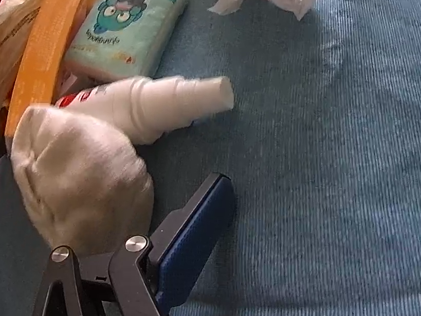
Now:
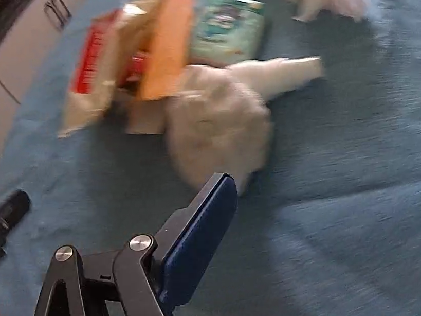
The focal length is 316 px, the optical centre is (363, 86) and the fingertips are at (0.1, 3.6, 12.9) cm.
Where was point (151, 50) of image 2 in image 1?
[24, 56]
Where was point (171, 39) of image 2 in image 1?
[47, 41]
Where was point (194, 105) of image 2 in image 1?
[28, 176]
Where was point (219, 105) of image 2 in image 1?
[59, 177]
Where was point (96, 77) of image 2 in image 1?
out of view
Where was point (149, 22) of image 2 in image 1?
[35, 13]
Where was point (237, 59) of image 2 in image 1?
[124, 73]
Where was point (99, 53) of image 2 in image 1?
out of view
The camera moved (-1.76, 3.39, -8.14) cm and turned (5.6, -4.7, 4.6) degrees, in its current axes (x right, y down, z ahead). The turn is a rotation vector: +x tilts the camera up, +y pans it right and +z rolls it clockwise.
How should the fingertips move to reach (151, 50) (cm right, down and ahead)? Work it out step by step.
Same point in image 1: (24, 56)
Lens distortion: too large to triangulate
Depth by eye ≈ 18.2 cm
Right of the camera ≈ -14.6 cm
Down from the camera ≈ -2.4 cm
From the fingertips = (right, down, depth) − fingertips = (-14.6, -2.4, 18.2) − (0.1, 3.6, 12.9) = (-14.7, -6.0, 5.3) cm
Between the fingers? no
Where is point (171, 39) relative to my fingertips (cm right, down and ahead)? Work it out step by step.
Same point in image 1: (47, 41)
Lens distortion: too large to triangulate
Depth by eye ≈ 19.0 cm
Right of the camera ≈ -13.4 cm
Down from the camera ≈ -3.2 cm
From the fingertips = (right, down, depth) − fingertips = (-13.4, -3.2, 19.0) − (0.1, 3.6, 12.9) = (-13.5, -6.8, 6.1) cm
Between the fingers? no
